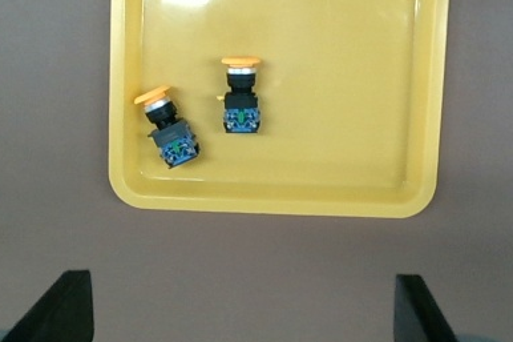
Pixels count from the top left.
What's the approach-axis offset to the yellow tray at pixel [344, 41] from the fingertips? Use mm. 388 millimeters
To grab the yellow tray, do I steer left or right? right
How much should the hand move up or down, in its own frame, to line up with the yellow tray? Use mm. up 74 millimeters
